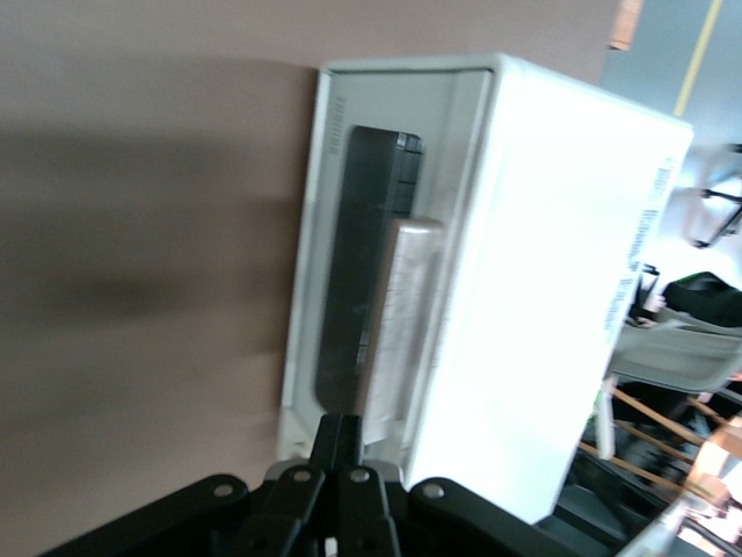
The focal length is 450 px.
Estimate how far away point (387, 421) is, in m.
0.259
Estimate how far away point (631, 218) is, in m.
0.309
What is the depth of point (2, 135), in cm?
26.5
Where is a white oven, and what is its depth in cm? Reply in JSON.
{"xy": [488, 192], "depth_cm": 22.1}
